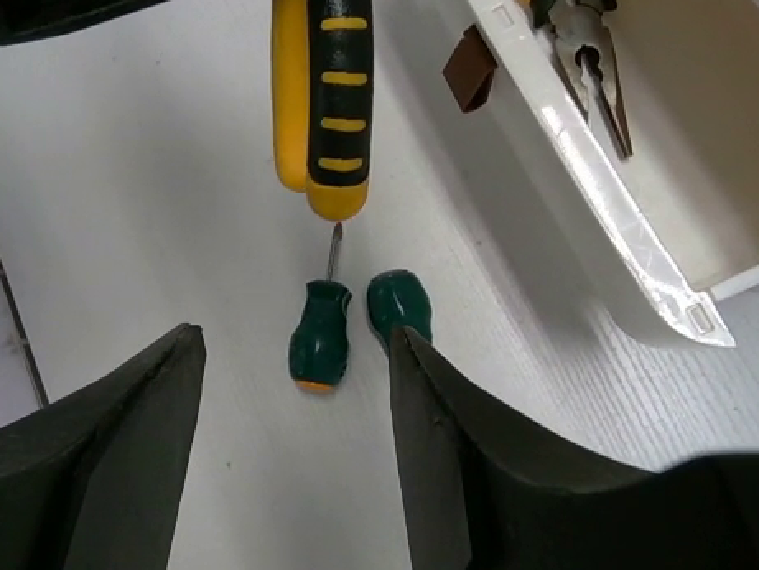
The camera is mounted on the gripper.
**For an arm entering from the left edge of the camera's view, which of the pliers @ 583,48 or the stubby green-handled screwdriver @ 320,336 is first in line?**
the stubby green-handled screwdriver

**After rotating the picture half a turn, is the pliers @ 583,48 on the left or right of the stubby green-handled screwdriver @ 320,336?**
left

